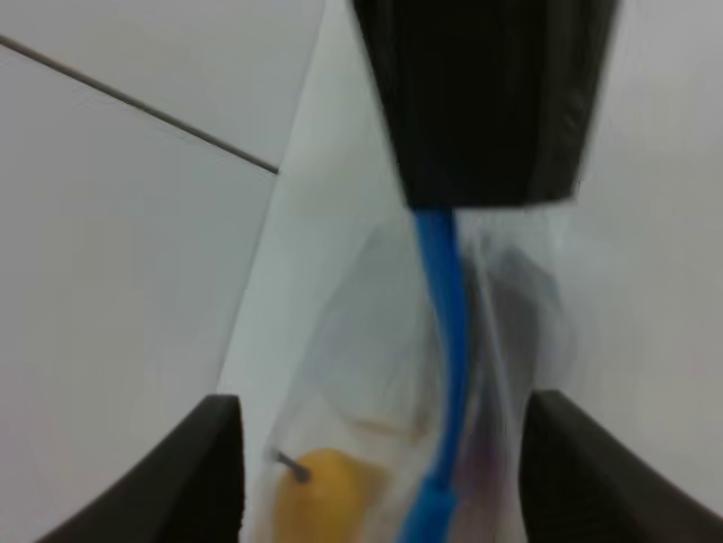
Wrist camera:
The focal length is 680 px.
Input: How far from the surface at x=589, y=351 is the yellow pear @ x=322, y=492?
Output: Approx. 4.8 inches
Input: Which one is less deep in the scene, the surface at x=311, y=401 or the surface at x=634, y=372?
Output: The surface at x=634, y=372
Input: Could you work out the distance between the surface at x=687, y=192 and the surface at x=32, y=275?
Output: Approx. 14.3 inches
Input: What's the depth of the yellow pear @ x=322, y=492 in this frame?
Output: Approx. 10.9 inches
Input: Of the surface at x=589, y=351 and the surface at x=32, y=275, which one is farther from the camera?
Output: The surface at x=32, y=275
